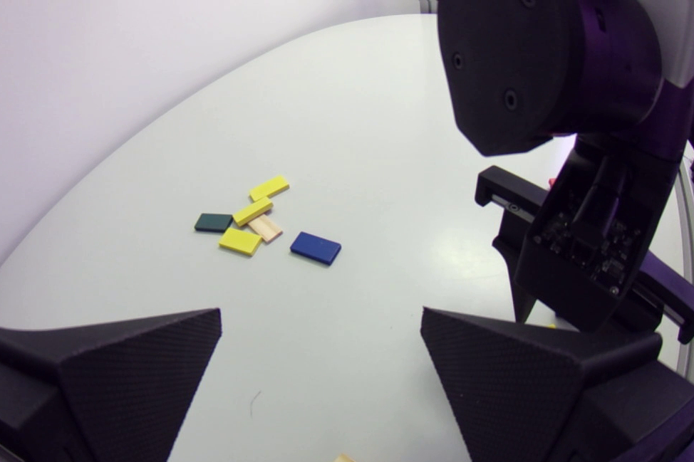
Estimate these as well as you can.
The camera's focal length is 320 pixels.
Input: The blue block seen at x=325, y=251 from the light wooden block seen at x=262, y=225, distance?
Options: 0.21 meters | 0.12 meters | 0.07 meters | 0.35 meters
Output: 0.07 meters
